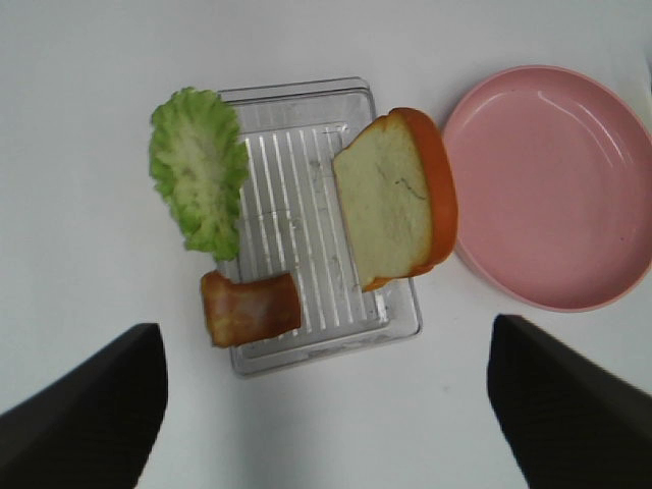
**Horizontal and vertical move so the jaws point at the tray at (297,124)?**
1.7 centimeters left, 0.1 centimeters up.

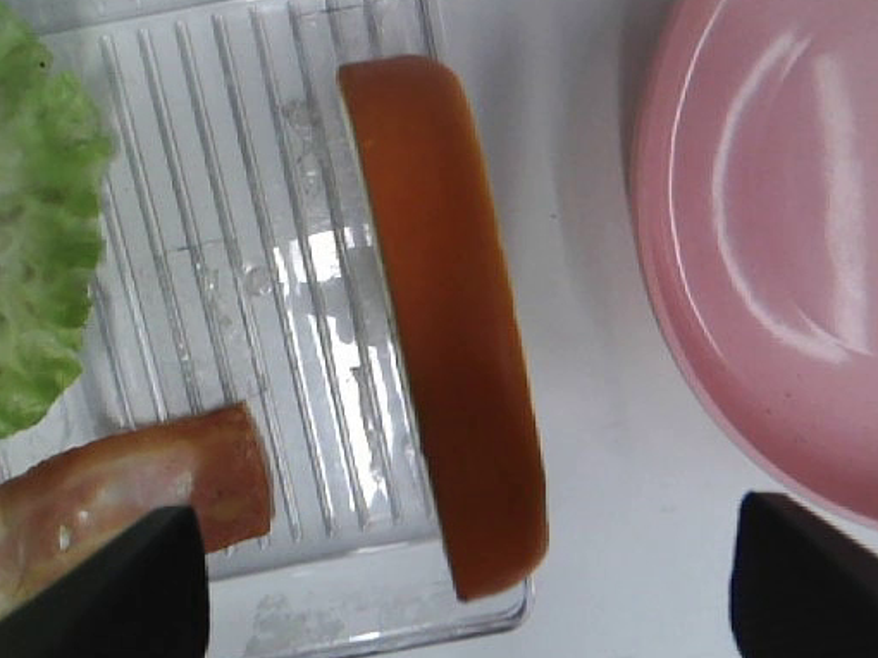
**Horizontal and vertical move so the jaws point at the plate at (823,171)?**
11.0 centimeters right, 2.8 centimeters up.

